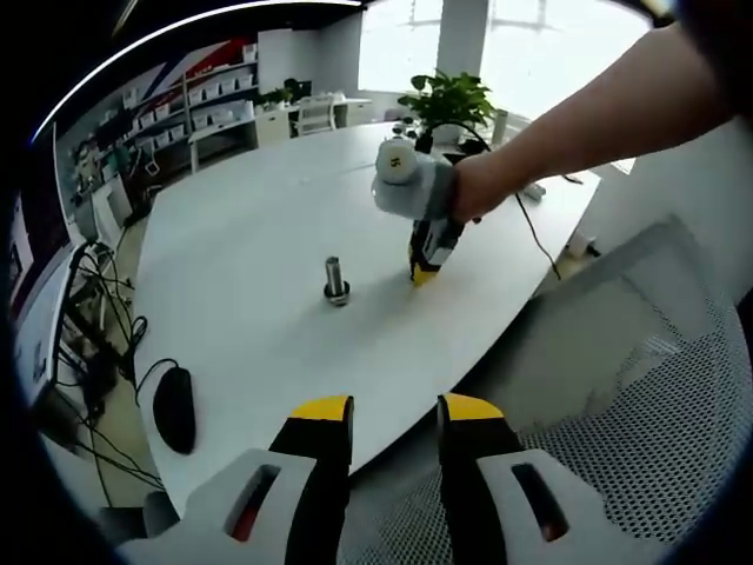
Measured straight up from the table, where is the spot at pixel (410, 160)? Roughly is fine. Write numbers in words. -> twenty centimetres
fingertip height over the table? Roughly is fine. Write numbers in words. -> fourteen centimetres
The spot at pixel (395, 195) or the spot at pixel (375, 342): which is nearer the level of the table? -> the spot at pixel (375, 342)
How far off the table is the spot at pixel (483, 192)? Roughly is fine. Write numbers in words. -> seventeen centimetres
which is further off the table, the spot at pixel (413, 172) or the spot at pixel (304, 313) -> the spot at pixel (413, 172)
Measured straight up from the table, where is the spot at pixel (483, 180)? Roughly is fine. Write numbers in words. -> eighteen centimetres
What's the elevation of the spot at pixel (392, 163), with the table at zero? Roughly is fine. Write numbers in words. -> nineteen centimetres
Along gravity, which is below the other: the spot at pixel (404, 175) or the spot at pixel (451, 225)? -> the spot at pixel (451, 225)
